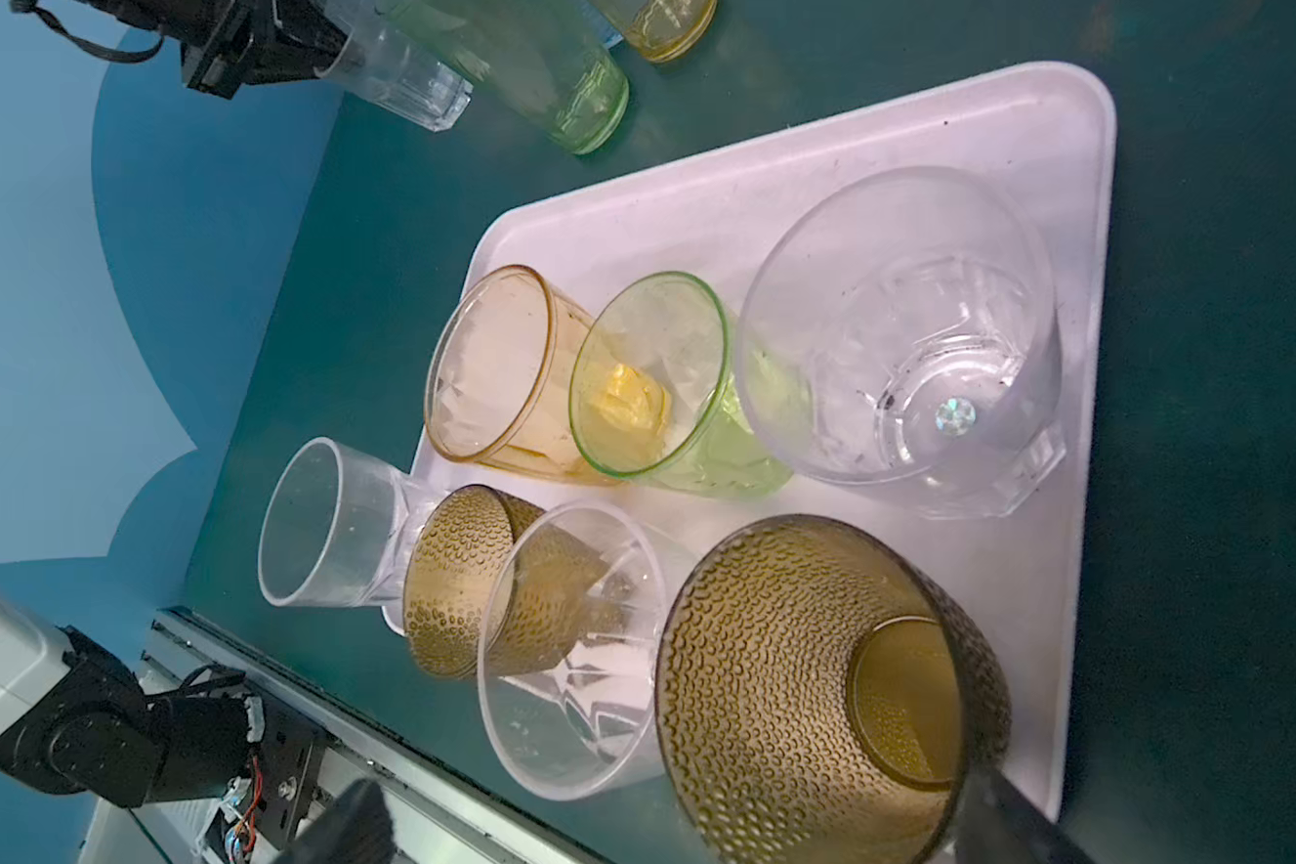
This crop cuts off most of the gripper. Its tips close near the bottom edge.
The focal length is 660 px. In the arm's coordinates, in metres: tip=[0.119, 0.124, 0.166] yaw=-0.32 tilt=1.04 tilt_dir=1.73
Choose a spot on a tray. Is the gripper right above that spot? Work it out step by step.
Tray: pixel (1021, 124)
Where the gripper would land: (961, 766)
Gap right in the image ≈ 0.061 m
Gap up in the image ≈ 0.213 m
Image right, in the arm's axes = (cos(yaw), sin(yaw)) = (cos(-0.32), sin(-0.32)) = (0.949, -0.315)
Image up, in the arm's axes = (-sin(yaw), cos(yaw)) = (0.315, 0.949)
Move = gap right * image right + gap up * image up = 0.061 * (0.949, -0.315) + 0.213 * (0.315, 0.949) = (0.125, 0.183) m
Goal = tip + move = (0.119, 0.124) + (0.125, 0.183) = (0.244, 0.307) m
Length of the move = sqrt(0.125^2 + 0.183^2) = 0.222 m
Lined up (within 0.02 m)? 0.222 >= 0.02, so no
